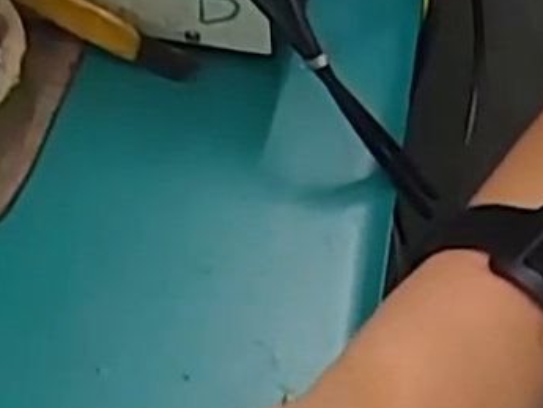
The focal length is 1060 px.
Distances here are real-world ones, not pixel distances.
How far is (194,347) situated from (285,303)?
0.036 m

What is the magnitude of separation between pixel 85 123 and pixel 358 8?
0.123m

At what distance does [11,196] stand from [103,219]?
0.035m

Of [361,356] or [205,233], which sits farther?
[205,233]

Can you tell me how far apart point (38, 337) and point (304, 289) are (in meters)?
0.095

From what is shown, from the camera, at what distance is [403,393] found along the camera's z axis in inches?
12.09

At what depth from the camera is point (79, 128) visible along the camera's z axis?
43.4cm

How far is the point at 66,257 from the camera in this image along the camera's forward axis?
39.7cm

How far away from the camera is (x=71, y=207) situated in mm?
410

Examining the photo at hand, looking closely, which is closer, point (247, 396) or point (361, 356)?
point (361, 356)

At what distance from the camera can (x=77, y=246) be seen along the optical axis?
40.1cm

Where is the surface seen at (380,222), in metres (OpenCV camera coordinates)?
(0.042, 0.007, 0.406)

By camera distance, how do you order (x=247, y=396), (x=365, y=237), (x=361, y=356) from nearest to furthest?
1. (x=361, y=356)
2. (x=247, y=396)
3. (x=365, y=237)

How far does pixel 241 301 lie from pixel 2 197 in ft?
0.330

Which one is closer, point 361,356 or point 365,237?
point 361,356

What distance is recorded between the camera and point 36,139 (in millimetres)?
426

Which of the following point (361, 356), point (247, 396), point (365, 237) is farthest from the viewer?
point (365, 237)

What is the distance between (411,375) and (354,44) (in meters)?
0.173

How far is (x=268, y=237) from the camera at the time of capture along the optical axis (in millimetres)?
410

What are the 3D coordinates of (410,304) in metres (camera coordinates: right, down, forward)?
(0.044, 0.032, 0.336)

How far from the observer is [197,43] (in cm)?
44.8

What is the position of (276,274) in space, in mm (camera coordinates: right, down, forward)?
(2, 26, 395)

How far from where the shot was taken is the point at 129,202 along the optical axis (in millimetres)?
416
